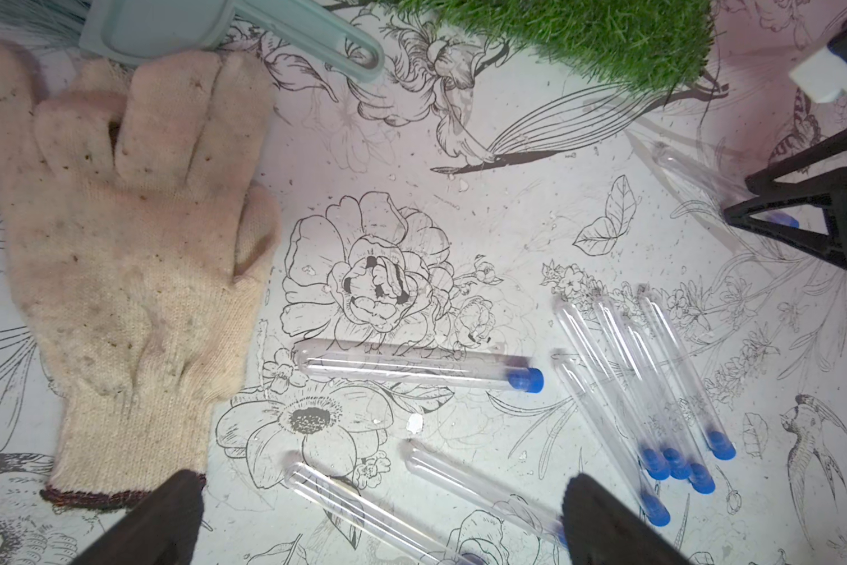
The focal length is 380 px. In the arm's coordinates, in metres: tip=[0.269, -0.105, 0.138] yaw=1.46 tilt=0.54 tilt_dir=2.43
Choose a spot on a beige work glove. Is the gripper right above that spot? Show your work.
Beige work glove: pixel (127, 254)
Where the gripper would land: (315, 371)
Gap right in the picture ≈ -0.087 m
Gap up in the picture ≈ 0.061 m
Picture right, in the arm's axes = (cos(yaw), sin(yaw)) = (cos(1.46), sin(1.46)) = (0.111, 0.994)
Picture up, in the arm's axes = (-sin(yaw), cos(yaw)) = (-0.994, 0.111)
Move = gap right * picture right + gap up * picture up = -0.087 * (0.111, 0.994) + 0.061 * (-0.994, 0.111) = (-0.070, -0.080) m
New position = tip + move = (0.269, -0.105) + (-0.070, -0.080) = (0.199, -0.185) m
Length of the move = sqrt((-0.070)^2 + (-0.080)^2) = 0.106 m
Lined up (within 0.02 m)? 0.106 >= 0.02, so no
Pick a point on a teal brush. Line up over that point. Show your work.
Teal brush: pixel (190, 3)
Where the gripper would land: (315, 371)
Gap right in the picture ≈ -0.059 m
Gap up in the picture ≈ 0.175 m
Picture right, in the arm's axes = (cos(yaw), sin(yaw)) = (cos(1.46), sin(1.46)) = (0.111, 0.994)
Picture up, in the arm's axes = (-sin(yaw), cos(yaw)) = (-0.994, 0.111)
Move = gap right * picture right + gap up * picture up = -0.059 * (0.111, 0.994) + 0.175 * (-0.994, 0.111) = (-0.180, -0.039) m
New position = tip + move = (0.269, -0.105) + (-0.180, -0.039) = (0.089, -0.144) m
Length of the move = sqrt((-0.180)^2 + (-0.039)^2) = 0.184 m
Lined up before the move (within 0.02 m)? 0.184 >= 0.02, so no
